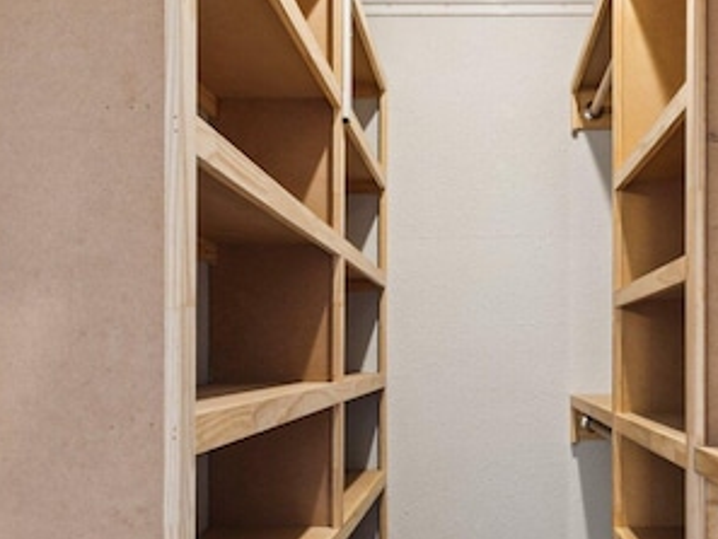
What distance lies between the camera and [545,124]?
7.39ft

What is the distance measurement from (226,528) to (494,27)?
1594 mm

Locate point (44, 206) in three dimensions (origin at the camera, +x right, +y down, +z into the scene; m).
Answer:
(-0.31, -0.06, 0.84)

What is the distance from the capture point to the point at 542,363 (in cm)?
217

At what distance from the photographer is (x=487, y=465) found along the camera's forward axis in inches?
84.9

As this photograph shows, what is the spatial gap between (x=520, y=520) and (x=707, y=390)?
1290 millimetres

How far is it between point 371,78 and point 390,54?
0.12 m

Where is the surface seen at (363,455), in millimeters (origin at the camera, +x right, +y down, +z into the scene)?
(20, 553, 2215)

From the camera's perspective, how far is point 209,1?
4.17 feet

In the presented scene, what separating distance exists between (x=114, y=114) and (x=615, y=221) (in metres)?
1.30

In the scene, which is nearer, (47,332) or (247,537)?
(47,332)

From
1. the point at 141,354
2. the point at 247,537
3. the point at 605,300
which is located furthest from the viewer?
the point at 605,300

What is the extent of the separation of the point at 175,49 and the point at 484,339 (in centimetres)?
155

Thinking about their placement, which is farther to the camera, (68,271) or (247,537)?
(247,537)

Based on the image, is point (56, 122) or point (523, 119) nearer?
point (56, 122)

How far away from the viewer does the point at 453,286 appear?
2.24m

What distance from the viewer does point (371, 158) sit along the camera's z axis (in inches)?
79.7

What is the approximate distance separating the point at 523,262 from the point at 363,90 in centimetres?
70

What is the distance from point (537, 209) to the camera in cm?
223

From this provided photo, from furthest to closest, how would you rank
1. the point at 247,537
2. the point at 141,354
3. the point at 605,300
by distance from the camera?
the point at 605,300 > the point at 247,537 > the point at 141,354

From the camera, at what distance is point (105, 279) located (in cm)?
82

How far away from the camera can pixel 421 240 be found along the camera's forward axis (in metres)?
2.27

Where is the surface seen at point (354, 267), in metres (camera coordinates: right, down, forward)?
(0.00, 0.00, 1.88)
